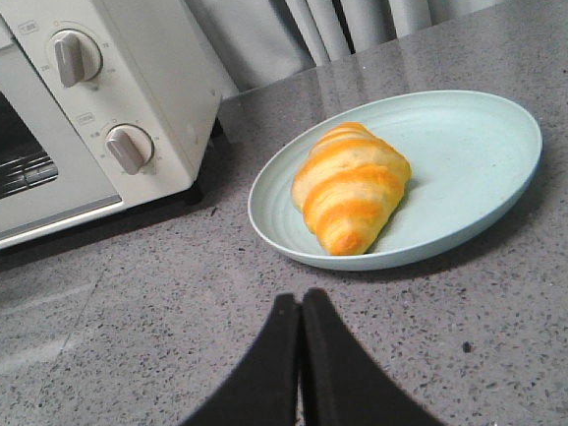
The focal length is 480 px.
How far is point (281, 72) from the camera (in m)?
0.664
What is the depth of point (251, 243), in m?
0.352
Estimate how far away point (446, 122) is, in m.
0.380
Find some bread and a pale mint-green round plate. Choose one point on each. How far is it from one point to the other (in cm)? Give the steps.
Bread: at (350, 182), depth ≈ 30.0 cm
Pale mint-green round plate: at (470, 143), depth ≈ 35.3 cm
Offset in the image plane ≈ 9.7 cm
Depth offset = 35.3 - 30.0 = 5.3 cm
Distance = sqrt(offset in the image plane^2 + depth offset^2) = sqrt(9.7^2 + 5.3^2) = 11.1 cm
